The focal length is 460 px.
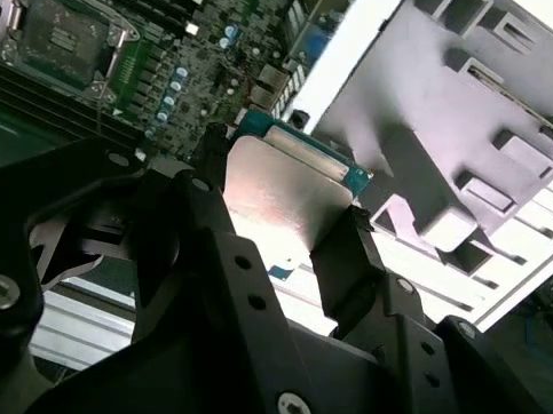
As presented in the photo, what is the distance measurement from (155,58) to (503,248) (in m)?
0.392

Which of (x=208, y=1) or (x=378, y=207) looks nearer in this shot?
(x=208, y=1)

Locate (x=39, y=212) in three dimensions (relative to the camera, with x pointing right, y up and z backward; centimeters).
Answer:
(-4.2, -0.1, -7.7)

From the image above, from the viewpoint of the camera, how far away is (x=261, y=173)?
0.140m

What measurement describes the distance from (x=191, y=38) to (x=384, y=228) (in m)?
0.230

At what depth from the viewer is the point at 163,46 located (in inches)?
13.68

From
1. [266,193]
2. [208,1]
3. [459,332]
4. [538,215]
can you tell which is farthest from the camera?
[538,215]

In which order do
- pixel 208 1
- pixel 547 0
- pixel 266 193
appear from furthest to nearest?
pixel 547 0
pixel 208 1
pixel 266 193

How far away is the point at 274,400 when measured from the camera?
0.198ft

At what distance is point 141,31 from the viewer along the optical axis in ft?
1.119

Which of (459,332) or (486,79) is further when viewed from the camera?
(486,79)

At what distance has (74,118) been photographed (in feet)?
1.228

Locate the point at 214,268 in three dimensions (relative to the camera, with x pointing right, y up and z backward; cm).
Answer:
(-1.1, -1.1, -8.1)

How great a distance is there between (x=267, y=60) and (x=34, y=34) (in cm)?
17.9

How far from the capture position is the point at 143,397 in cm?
6.0

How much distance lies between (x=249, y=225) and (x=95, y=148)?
6.1 centimetres

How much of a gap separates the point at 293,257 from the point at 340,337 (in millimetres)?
42

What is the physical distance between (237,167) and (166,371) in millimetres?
81

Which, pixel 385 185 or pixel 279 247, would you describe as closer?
pixel 279 247

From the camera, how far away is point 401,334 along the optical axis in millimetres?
95

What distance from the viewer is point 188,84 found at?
363 millimetres

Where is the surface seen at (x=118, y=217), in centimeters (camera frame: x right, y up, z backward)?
(-3.6, -0.2, -10.0)

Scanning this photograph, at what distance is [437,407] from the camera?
7.8 centimetres
